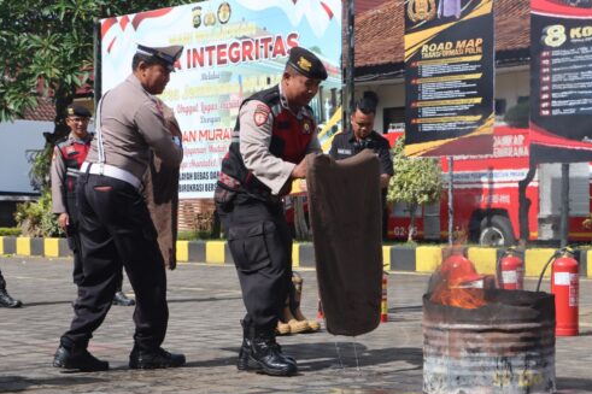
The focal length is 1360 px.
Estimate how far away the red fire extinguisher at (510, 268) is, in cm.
1043.0
